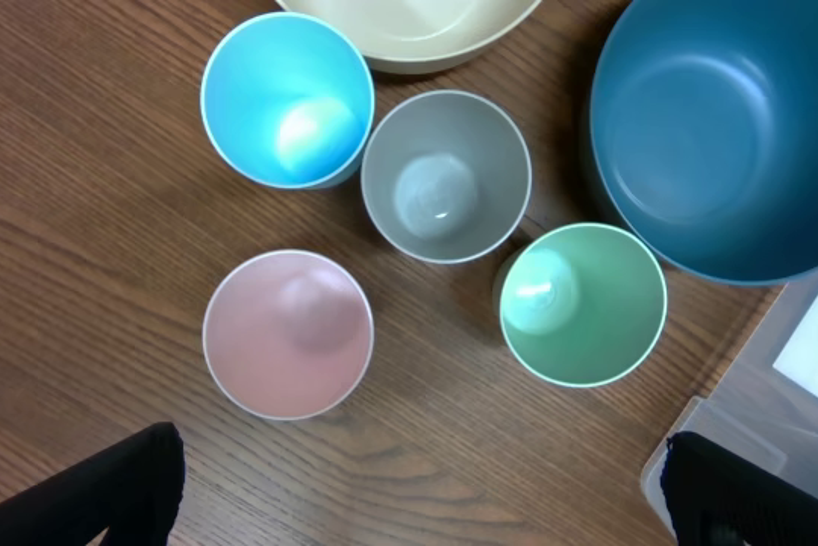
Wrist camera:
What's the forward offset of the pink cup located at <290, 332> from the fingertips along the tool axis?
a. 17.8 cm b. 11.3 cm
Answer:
a
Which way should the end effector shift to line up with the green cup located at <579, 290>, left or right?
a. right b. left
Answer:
a
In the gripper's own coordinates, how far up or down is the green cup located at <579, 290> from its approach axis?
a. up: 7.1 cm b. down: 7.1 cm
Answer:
b
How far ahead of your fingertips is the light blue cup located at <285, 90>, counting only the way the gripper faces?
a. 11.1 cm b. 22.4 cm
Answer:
b
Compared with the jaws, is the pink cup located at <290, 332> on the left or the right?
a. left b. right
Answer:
a
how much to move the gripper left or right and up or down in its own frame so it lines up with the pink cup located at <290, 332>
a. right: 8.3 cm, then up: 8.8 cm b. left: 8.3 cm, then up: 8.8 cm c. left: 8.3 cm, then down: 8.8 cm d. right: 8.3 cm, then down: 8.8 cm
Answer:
c
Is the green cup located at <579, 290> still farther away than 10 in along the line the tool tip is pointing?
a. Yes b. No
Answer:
b
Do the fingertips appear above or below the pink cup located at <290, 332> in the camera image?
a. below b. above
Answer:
a
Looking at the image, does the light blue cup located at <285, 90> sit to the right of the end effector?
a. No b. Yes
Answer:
a
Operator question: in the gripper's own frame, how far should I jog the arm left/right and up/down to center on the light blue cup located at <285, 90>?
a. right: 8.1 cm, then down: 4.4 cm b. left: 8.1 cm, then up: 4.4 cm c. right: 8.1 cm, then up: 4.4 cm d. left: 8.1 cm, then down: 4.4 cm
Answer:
b
